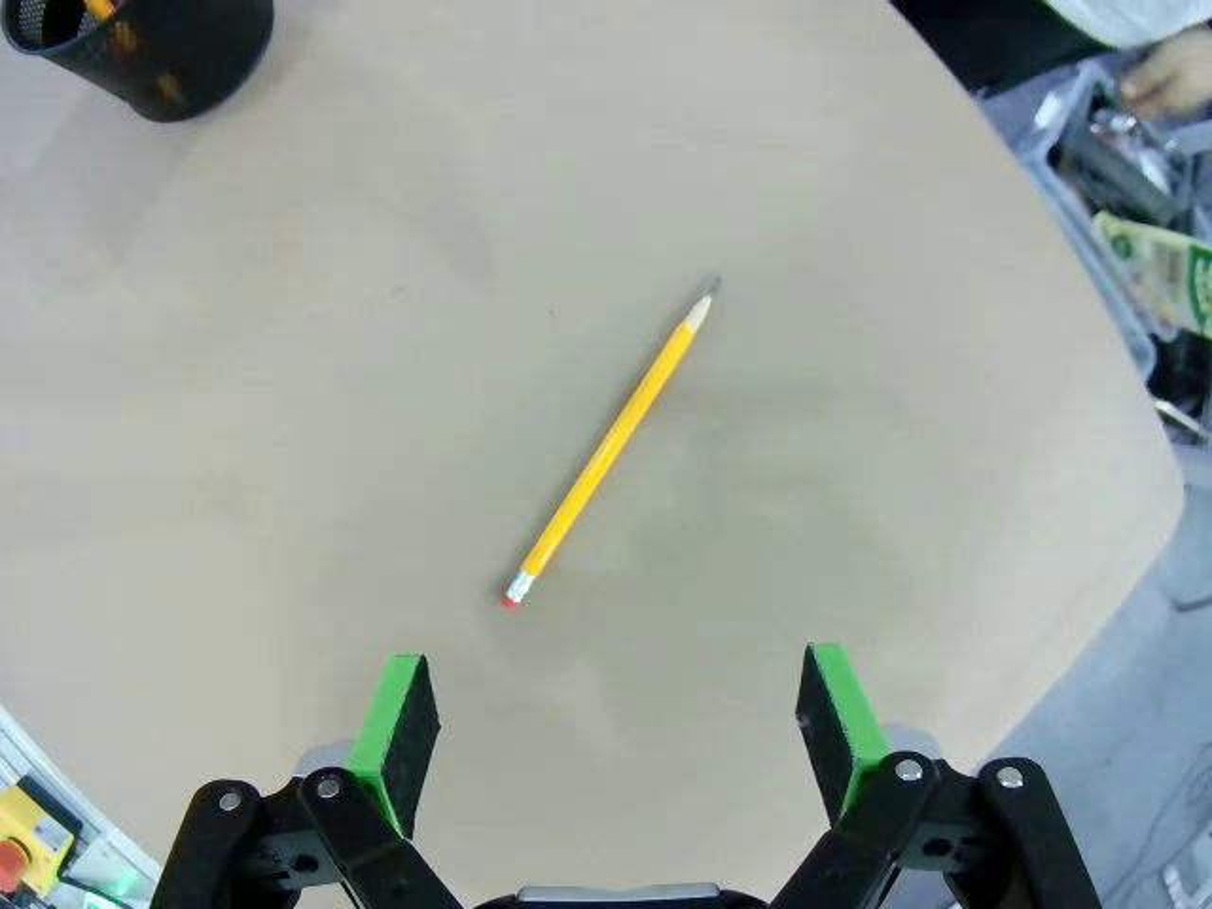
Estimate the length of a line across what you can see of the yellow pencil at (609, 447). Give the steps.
Physical span ≈ 16.0 cm
Edges: (505, 607), (719, 281)
Span in pixels = √((719 − 505)² + (607 − 281)²) = 390 px
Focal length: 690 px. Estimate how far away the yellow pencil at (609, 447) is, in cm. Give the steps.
Depth = focal length × physical span / span in pixels = 690 × 16.0 / 390 = 28.3 cm
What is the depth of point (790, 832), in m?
0.322
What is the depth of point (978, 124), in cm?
26.7
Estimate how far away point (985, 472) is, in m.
0.297
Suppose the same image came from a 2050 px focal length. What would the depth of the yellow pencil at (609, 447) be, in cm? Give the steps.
Depth = focal length × physical span / span in pixels = 2050 × 16.0 / 390 = 84.1 cm
